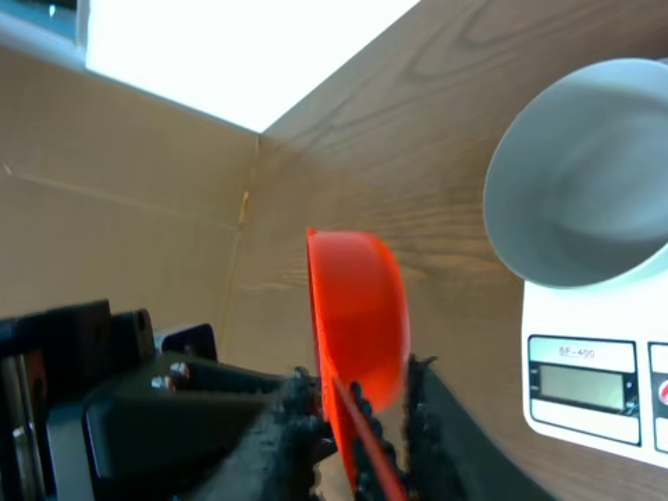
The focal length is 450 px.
The display lands on which side, left or right, if the image is flipped top-to-bottom?
A. right
B. left

A. right

A puck slides from the display horizontally toward the left border of the image. Will it go over the image's central vertical line?
A. yes
B. no

A. yes

